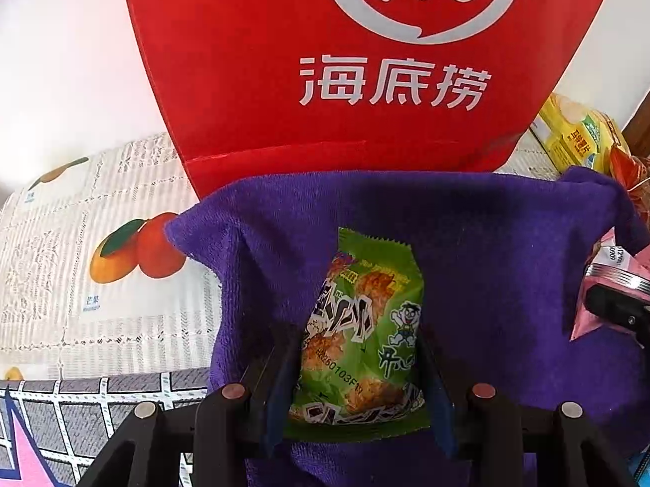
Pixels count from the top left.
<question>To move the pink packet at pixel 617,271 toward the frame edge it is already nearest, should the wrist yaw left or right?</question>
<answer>Left.</answer>
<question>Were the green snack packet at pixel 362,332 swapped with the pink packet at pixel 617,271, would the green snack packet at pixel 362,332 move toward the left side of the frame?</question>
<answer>No.</answer>
